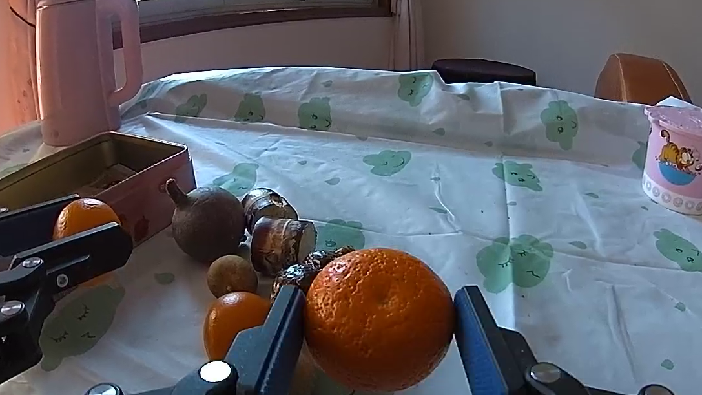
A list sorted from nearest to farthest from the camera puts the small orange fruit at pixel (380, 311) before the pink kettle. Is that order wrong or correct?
correct
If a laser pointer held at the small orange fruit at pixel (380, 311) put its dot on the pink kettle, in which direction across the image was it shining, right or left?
left
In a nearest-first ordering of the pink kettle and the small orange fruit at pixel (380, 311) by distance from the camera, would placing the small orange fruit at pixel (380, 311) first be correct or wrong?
correct
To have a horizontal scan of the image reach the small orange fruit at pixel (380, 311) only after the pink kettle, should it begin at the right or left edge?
left
